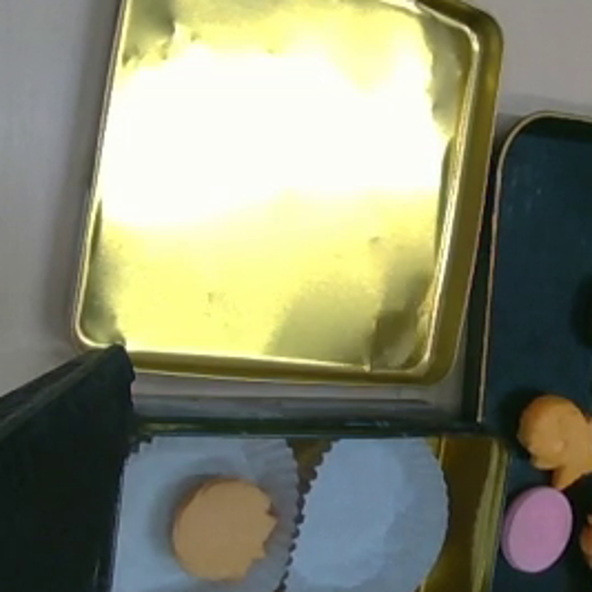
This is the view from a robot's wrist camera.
To increase the gap between the paper cup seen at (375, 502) and the tan cookie seen at (222, 524) by moving only the paper cup, do I sweep it left or right in the image?
right

If the wrist camera rolled 180 degrees about its lens axis, on which side of the paper cup would the pink cookie seen at (537, 522) appear, left or right?
left

If x-coordinates increased from the right edge toward the left edge, would the pink cookie seen at (537, 522) have a lower x-coordinate than the tan cookie seen at (222, 524)?
yes

